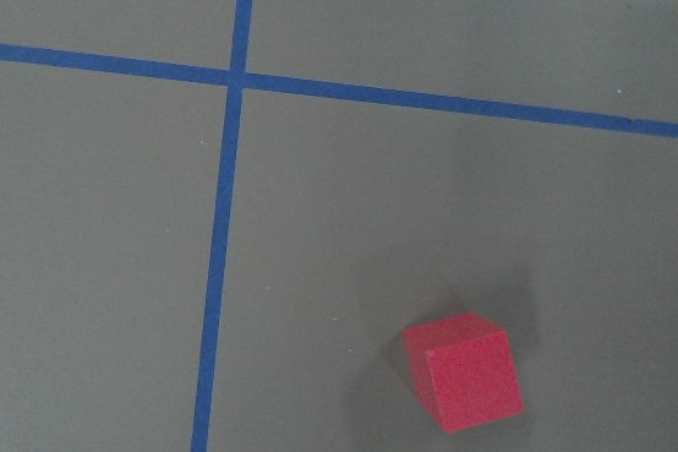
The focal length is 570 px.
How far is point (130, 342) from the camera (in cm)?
35.5
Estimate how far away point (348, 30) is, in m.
0.366
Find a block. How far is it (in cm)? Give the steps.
Position in the image: (461, 364)
Edges: (449, 317), (476, 424)
Size in pixels = sqrt((476 - 449)^2 + (424 - 317)^2) = 110 px
Actual size ≈ 6.6 cm
Distance = focal length * actual size / size in pixels = 570 * 6.6 / 110 = 34.2 cm
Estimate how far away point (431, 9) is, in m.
0.371
